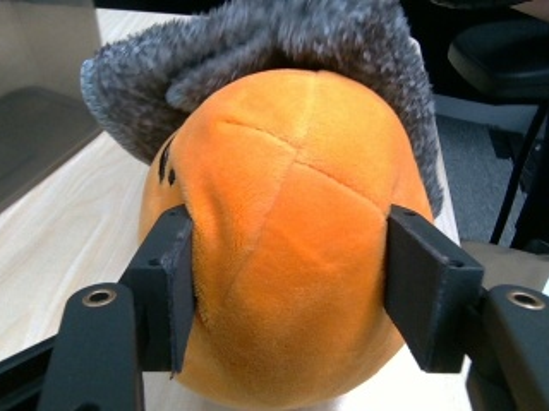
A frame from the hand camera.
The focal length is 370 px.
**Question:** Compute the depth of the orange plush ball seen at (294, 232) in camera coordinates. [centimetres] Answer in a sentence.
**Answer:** The estimated depth of the orange plush ball seen at (294, 232) from the camera is 8.2 centimeters.

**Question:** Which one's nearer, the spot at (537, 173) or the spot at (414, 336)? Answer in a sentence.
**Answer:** Looking at the spot at (537, 173) and the spot at (414, 336), what sits nearer the lens is the spot at (414, 336).

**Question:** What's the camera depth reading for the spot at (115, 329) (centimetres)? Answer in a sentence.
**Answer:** The distance from the camera to the spot at (115, 329) is 5.6 centimeters.

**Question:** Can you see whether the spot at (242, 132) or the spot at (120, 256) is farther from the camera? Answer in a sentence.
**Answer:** Between the spot at (242, 132) and the spot at (120, 256), the more distant from the lens is the spot at (120, 256).

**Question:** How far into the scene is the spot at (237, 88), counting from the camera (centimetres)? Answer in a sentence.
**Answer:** The camera sees the spot at (237, 88) at a depth of 9.3 centimeters.

